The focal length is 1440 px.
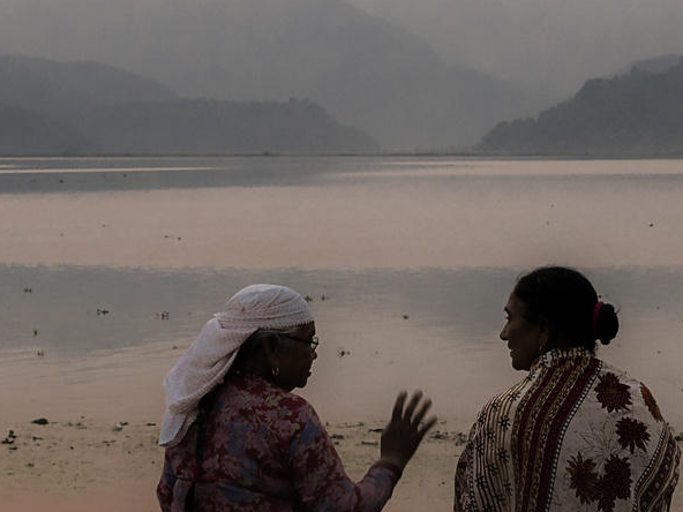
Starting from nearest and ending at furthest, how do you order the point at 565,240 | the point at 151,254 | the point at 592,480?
1. the point at 592,480
2. the point at 151,254
3. the point at 565,240

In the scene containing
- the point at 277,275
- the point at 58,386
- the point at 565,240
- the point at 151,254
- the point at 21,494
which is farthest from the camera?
the point at 565,240

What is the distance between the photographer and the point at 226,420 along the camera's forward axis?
24.9 ft

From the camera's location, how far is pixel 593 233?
244ft

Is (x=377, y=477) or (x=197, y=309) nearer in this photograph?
(x=377, y=477)

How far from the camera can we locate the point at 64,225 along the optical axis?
262 ft

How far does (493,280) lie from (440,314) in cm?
980

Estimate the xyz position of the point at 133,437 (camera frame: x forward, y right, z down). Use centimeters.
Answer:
(1957, -274, 239)

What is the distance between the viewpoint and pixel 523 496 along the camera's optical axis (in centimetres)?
778

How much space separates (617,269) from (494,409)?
44.2 meters

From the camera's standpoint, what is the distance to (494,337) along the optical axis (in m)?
31.9

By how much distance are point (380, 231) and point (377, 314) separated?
124 feet

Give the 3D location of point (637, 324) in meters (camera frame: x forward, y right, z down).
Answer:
(34.16, 7.03, 1.63)

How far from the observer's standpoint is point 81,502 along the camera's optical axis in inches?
619

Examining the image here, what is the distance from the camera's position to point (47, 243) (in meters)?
64.9

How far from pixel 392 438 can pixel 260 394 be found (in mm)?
845

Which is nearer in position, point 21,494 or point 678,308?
point 21,494

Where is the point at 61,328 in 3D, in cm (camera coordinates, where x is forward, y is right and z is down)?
(3387, -641, 163)

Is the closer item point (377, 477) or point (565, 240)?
point (377, 477)

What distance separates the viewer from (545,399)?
7614 millimetres

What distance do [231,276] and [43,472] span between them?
3089cm

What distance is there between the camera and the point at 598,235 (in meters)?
72.2

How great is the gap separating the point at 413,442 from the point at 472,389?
55.7 ft
